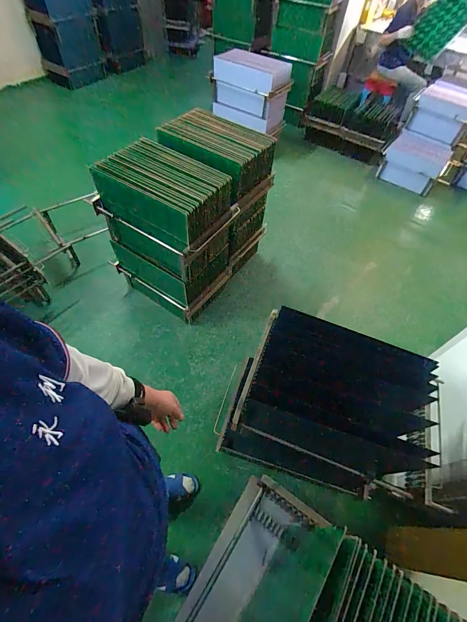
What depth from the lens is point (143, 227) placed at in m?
1.390

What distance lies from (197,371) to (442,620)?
133.9 centimetres

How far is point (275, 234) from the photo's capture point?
2.363 m

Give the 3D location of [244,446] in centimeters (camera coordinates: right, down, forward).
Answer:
(4.9, 59.3, 131.2)

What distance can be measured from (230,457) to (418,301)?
5.531 ft

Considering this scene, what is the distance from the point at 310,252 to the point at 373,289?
1.739 feet

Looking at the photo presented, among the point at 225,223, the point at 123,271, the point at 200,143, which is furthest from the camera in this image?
the point at 123,271

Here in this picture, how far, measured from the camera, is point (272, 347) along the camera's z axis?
1.017 meters

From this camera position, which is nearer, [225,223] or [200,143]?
[225,223]

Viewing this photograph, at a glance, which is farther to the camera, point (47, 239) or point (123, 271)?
point (47, 239)

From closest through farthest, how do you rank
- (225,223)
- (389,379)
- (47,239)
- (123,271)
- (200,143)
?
(389,379) < (225,223) < (200,143) < (123,271) < (47,239)

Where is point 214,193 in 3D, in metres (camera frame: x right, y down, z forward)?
(-0.081, -0.511, 1.304)

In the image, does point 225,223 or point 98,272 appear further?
point 98,272

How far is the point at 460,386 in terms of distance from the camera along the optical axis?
112.6 cm

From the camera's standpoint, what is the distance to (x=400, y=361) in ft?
3.085

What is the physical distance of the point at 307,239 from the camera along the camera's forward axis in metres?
2.406

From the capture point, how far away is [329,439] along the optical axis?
898mm

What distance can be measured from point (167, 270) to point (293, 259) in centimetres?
103.2

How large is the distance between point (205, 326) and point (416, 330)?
1.390 metres

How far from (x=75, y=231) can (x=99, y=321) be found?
2.458ft

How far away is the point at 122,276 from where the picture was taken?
1.964 m

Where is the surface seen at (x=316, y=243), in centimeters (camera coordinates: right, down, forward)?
(66.8, -54.0, 240.7)

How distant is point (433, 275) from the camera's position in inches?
90.20
